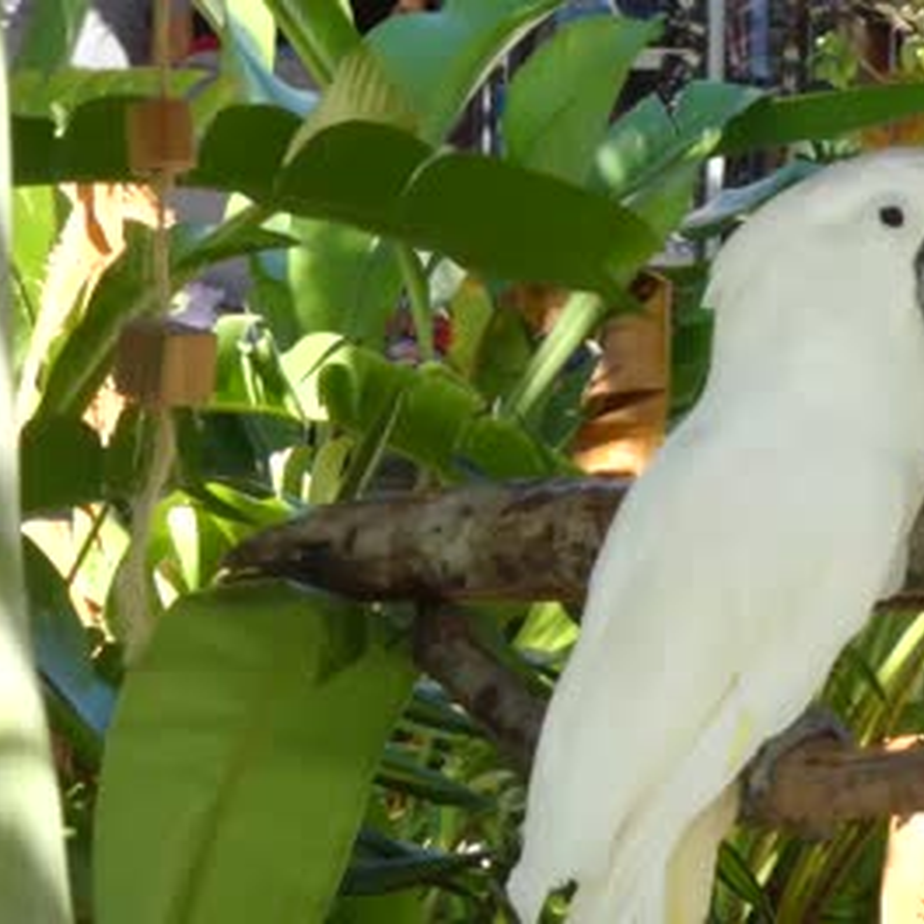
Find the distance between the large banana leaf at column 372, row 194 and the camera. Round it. It's about 2.1 m away.
